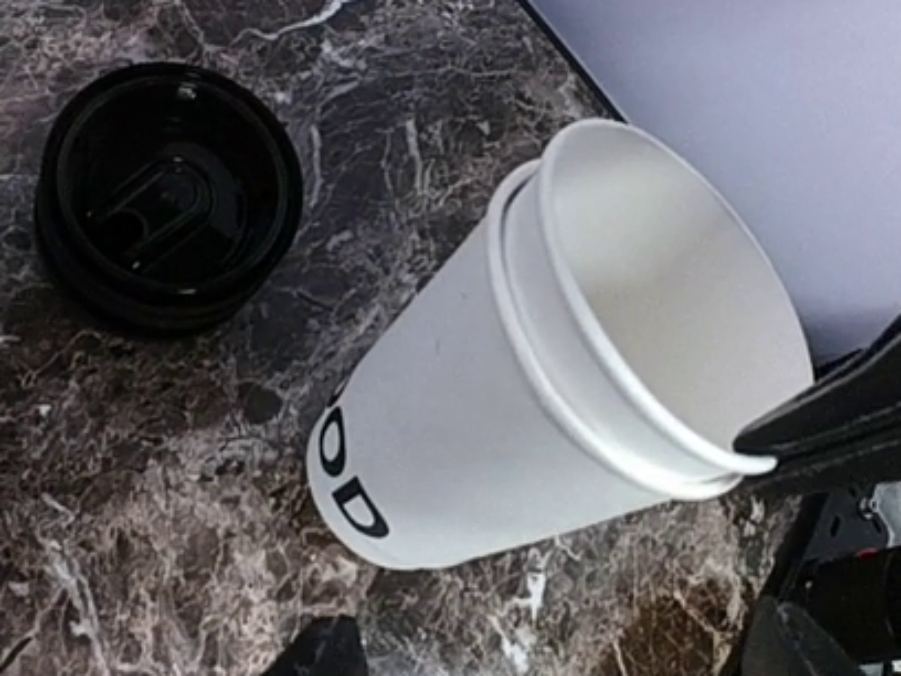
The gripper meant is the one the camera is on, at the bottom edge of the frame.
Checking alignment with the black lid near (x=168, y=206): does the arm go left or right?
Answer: left
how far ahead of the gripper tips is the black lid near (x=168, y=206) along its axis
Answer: 16 cm
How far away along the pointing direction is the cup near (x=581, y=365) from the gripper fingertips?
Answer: 5 cm
